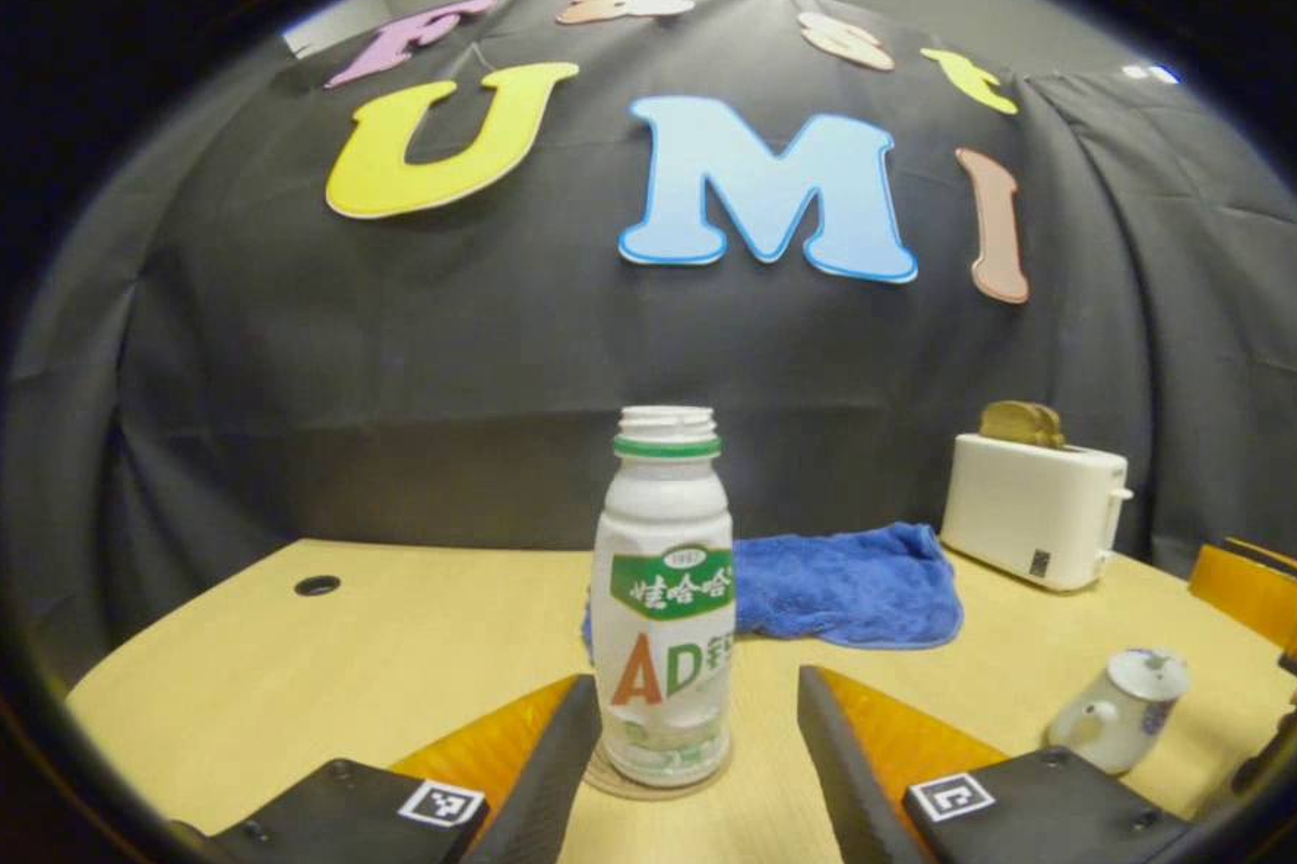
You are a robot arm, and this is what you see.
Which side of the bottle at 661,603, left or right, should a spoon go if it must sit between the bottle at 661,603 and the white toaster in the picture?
right
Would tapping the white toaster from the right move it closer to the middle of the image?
yes
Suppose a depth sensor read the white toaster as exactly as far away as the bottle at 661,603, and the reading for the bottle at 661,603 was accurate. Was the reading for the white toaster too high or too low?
too low
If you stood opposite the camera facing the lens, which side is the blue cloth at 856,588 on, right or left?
left
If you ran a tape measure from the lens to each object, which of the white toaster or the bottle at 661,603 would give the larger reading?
the white toaster
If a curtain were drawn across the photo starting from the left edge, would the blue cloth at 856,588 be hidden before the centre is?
no
